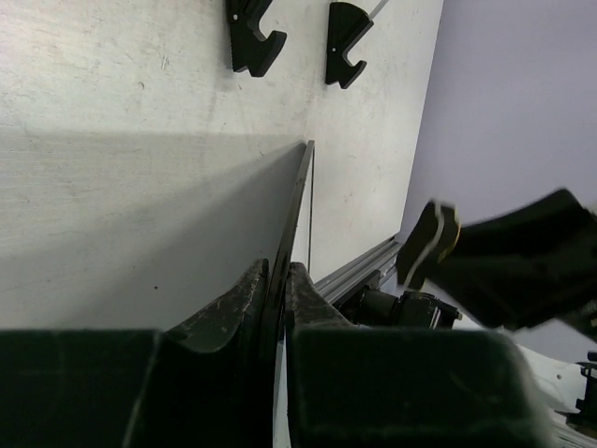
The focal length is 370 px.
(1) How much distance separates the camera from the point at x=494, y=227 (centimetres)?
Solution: 28.9 cm.
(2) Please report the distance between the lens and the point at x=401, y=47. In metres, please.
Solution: It's about 0.543 m away.
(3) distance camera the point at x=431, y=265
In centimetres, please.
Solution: I'd say 27.0 cm.
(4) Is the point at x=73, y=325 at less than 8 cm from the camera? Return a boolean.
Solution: False
